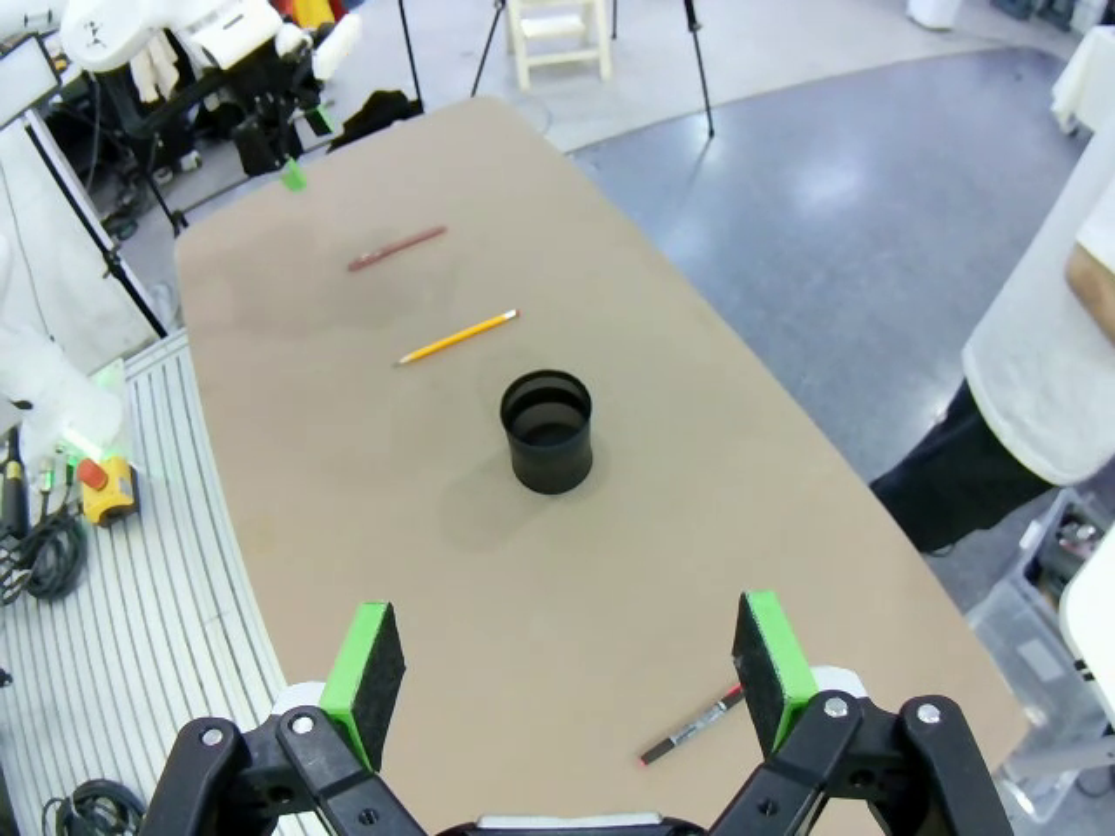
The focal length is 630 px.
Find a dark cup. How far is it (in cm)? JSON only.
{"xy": [547, 404], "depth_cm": 61.0}
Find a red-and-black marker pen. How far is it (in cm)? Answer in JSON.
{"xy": [722, 709], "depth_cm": 50.2}
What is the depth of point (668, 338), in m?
0.71
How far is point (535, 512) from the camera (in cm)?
61.5
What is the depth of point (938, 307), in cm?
190.0
